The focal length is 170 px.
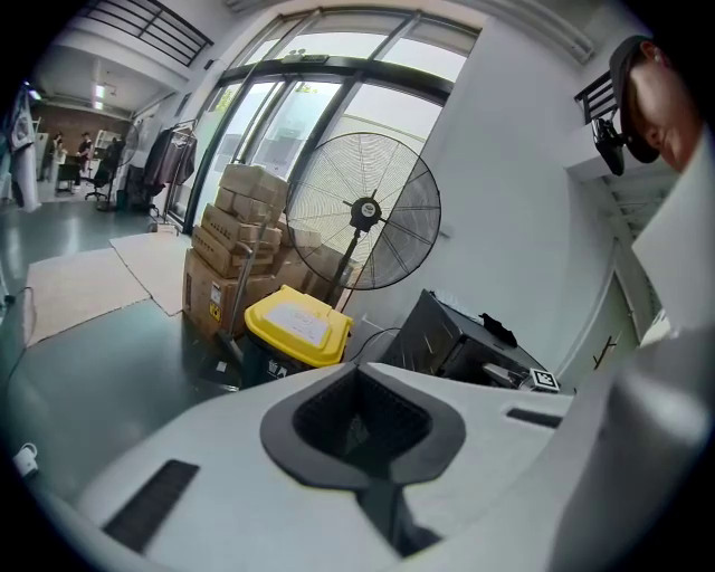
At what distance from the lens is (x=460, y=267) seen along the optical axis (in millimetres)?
1034

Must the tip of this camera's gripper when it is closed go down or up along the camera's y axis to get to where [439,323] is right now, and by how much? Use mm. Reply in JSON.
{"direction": "down", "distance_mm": 78}

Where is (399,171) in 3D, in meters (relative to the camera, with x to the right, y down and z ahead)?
(0.222, -0.560, 0.734)

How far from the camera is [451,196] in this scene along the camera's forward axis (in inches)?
37.65

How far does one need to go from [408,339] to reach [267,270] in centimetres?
91.4

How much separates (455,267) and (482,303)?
0.348 meters

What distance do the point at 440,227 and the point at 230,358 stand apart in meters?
1.485

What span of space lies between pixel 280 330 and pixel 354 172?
2.507ft

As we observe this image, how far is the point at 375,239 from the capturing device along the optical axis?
0.894m

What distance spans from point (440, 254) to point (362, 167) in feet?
2.390

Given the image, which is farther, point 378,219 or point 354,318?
point 354,318

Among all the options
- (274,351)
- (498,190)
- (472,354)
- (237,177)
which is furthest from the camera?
(498,190)

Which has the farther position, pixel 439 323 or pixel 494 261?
pixel 494 261

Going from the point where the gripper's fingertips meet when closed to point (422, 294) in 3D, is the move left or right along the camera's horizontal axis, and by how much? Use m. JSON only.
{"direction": "right", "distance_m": 0.341}

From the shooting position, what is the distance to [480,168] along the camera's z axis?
86.9 cm

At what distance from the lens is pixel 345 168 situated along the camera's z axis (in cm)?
71.3

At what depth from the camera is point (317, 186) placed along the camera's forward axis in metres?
0.740

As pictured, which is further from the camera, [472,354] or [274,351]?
[274,351]

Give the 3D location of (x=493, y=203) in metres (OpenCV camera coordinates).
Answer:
(0.958, -0.552, 0.904)

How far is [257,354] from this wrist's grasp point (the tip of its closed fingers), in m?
0.638

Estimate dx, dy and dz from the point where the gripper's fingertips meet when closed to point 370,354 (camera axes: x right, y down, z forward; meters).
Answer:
(0.092, 0.405, 0.918)

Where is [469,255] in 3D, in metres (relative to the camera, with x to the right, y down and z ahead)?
(0.783, -0.192, 1.007)

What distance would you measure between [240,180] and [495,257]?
163.5 cm

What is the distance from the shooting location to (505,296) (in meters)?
0.999

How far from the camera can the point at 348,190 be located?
2.500 ft

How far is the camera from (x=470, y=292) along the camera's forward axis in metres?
1.048

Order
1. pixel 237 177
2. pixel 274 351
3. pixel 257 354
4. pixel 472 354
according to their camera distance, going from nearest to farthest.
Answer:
pixel 472 354 → pixel 274 351 → pixel 257 354 → pixel 237 177
